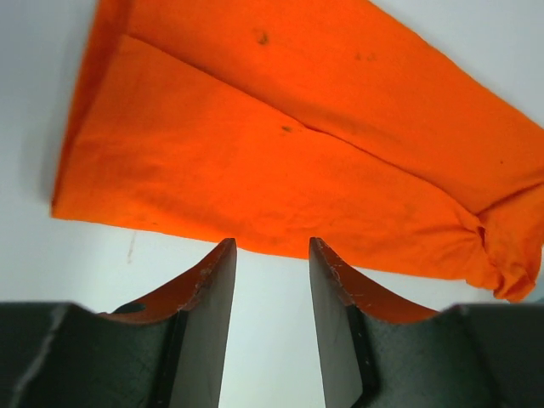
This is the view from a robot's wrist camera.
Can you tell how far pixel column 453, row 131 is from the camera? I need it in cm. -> 31.4 cm, roughly.
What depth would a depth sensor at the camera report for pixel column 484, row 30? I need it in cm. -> About 28.9 cm from the camera.
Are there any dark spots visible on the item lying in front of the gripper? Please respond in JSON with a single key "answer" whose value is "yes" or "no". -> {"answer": "yes"}
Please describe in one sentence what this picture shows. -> A piece of bright orange fabric, folded and bunched up at its right end, lies on a white surface in front of two dark gripper fingers.
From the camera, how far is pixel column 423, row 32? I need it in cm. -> It's 25.9 cm away.
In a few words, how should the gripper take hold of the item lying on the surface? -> Pinch a raised fold gently.
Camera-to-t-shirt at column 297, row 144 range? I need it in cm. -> The camera is 23.9 cm from the t-shirt at column 297, row 144.
